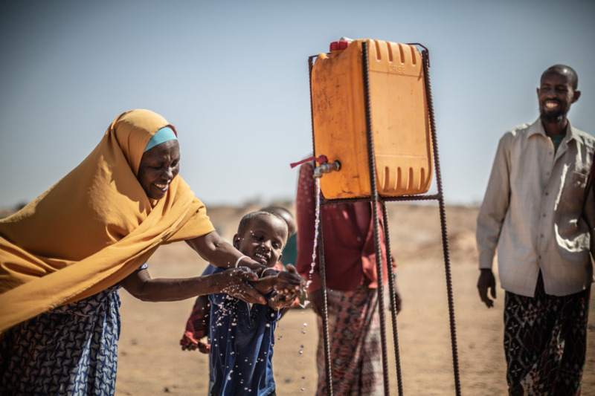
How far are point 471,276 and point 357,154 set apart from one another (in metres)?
12.6

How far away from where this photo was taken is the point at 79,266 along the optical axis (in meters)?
2.51

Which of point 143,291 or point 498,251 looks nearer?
point 143,291

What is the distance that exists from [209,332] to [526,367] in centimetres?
231

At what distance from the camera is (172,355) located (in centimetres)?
705

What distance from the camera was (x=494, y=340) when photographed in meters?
7.37

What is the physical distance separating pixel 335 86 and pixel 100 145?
1266mm

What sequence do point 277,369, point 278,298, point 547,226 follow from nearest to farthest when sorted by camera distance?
1. point 278,298
2. point 547,226
3. point 277,369

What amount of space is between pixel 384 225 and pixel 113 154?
165 centimetres

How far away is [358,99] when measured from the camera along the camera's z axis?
263 cm

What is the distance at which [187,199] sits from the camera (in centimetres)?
301

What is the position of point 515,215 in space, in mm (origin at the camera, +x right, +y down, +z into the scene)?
(1652, 130, 4043)

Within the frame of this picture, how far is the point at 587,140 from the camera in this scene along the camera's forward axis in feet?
13.1

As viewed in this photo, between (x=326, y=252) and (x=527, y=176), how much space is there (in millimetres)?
1613

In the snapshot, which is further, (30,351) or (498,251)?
(498,251)

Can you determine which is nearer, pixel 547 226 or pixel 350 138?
pixel 350 138

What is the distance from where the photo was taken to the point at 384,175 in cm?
269

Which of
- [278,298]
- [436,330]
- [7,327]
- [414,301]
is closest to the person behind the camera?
[7,327]

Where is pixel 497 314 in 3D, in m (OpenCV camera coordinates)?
(3.48, 2.03, 9.23)

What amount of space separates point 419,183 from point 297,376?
3.88 m

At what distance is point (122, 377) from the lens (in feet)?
19.6

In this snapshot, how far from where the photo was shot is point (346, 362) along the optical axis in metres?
4.00

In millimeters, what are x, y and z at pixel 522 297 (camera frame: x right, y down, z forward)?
(1663, 737, 3936)
